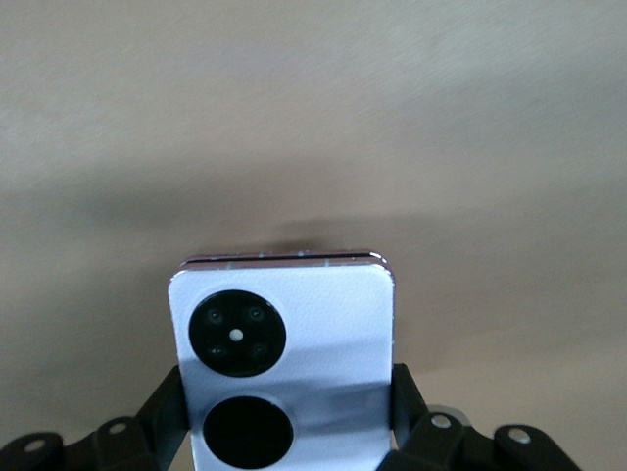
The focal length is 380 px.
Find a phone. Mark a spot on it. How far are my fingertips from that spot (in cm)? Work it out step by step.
Where the fingertips would meet: pixel (290, 375), depth ~ 16.4 cm
Phone: pixel (284, 336), depth ~ 12.1 cm
Forward = object depth - fingertip depth = 12.1 - 16.4 = -4.3 cm
Right of the fingertips ~ 0.1 cm
Down from the fingertips ~ -2.8 cm
Total distance = sqrt(forward**2 + right**2 + down**2) = sqrt((-4.3)**2 + 0.1**2 + (-2.8)**2) = 5.1 cm
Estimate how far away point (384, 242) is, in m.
0.180
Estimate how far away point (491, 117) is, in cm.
16.6
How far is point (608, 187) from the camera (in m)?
0.176
